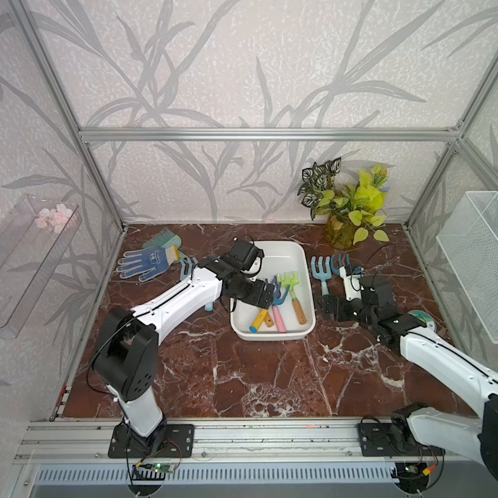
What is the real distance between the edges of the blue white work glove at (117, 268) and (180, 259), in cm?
22.8
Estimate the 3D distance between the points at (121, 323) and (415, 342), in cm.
51.8
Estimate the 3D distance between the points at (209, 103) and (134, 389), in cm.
78.5
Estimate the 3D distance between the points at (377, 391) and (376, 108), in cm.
82.1
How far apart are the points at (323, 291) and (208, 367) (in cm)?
43.2
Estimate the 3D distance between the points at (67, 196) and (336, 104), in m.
0.867
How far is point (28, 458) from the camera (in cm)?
73.5
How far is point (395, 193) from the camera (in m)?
1.173
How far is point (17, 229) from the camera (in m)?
0.739
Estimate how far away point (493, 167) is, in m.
0.855
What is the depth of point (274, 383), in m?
0.843
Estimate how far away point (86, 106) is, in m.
0.904
